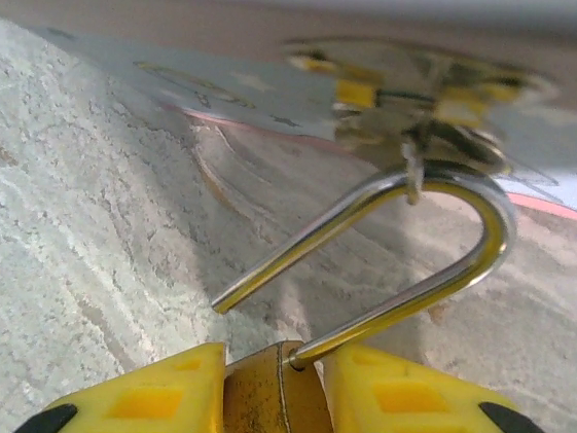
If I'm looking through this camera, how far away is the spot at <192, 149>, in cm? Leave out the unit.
11.6
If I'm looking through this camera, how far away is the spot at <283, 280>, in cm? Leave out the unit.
10.3
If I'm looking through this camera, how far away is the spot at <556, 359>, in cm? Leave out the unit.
8.3
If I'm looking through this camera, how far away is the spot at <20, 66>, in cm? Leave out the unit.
14.3
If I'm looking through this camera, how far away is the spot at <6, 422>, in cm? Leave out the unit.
13.1
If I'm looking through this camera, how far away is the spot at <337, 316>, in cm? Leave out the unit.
9.8
